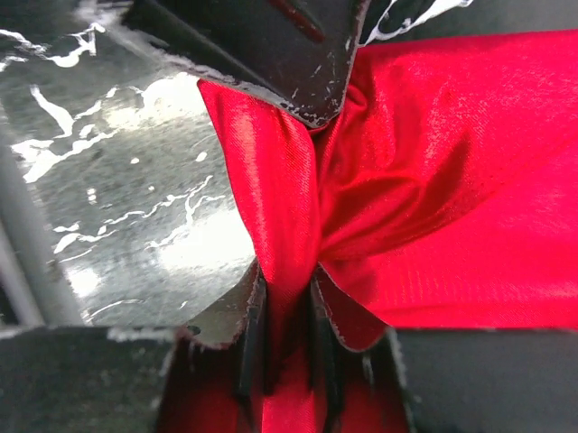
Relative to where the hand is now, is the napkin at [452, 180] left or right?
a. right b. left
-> a
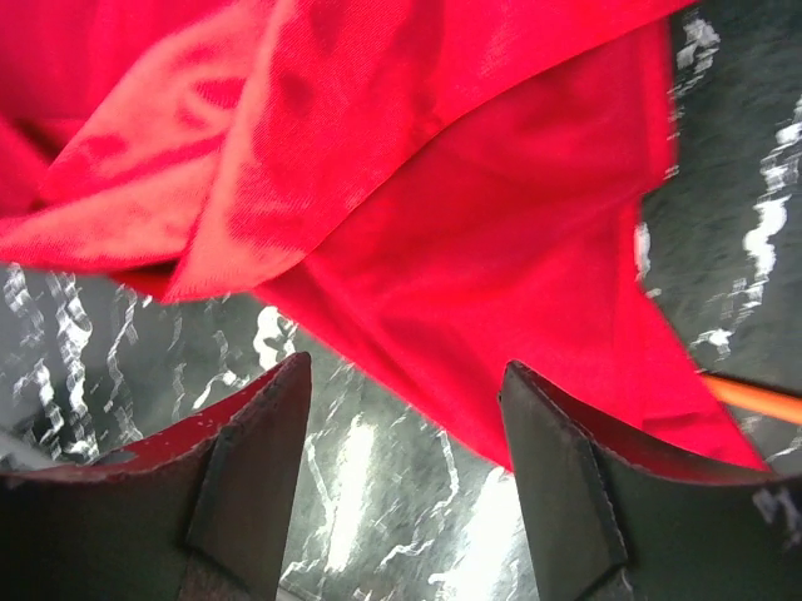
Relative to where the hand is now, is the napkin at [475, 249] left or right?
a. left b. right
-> b
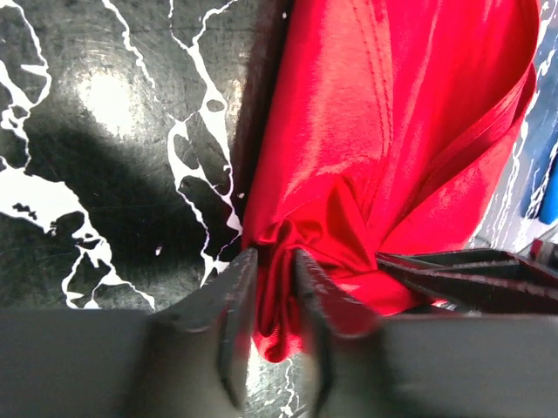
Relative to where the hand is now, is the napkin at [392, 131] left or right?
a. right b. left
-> a
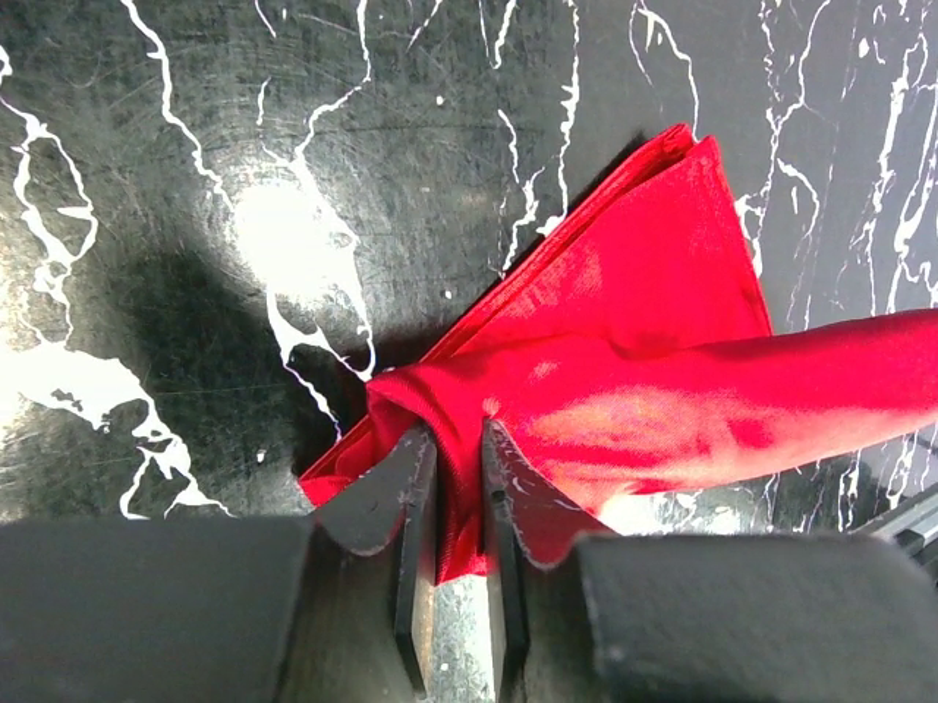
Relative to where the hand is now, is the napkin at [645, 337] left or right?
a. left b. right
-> b
